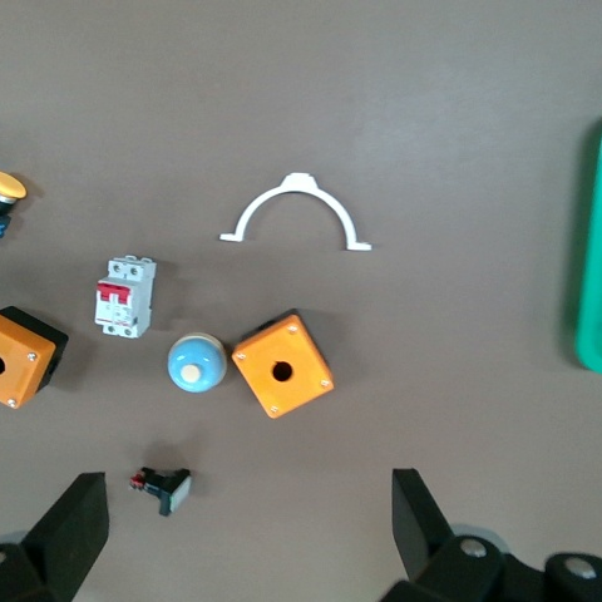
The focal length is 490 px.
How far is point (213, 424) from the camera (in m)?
0.57
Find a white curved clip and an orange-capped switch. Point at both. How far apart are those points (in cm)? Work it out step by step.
White curved clip: at (296, 182), depth ~ 48.6 cm
Orange-capped switch: at (280, 360), depth ~ 47.5 cm
Offset across the image ~ 17.8 cm
Depth offset = 48.6 - 47.5 = 1.1 cm
Distance = sqrt(offset across the image**2 + depth offset**2) = sqrt(17.8**2 + 1.1**2) = 17.8 cm
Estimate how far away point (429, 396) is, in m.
0.54
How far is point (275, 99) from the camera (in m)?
0.48
